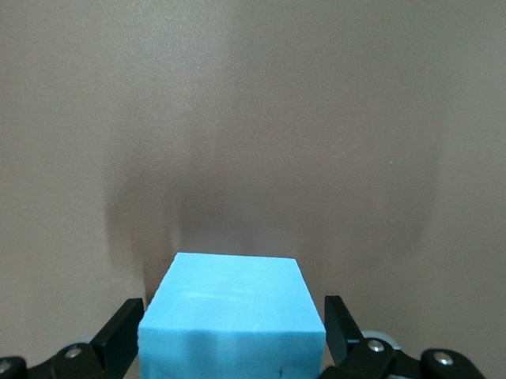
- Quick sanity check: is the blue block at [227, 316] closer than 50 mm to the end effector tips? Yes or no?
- No.
